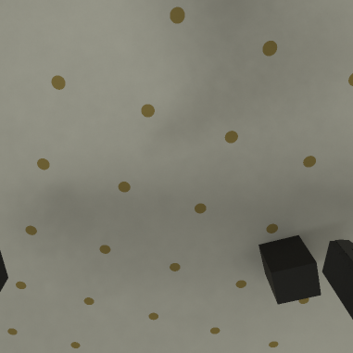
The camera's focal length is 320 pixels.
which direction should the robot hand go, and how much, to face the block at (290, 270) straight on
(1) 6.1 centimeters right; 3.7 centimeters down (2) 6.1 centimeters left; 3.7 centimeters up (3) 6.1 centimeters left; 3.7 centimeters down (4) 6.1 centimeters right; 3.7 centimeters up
1

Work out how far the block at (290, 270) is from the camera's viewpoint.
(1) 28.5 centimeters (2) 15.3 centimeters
2

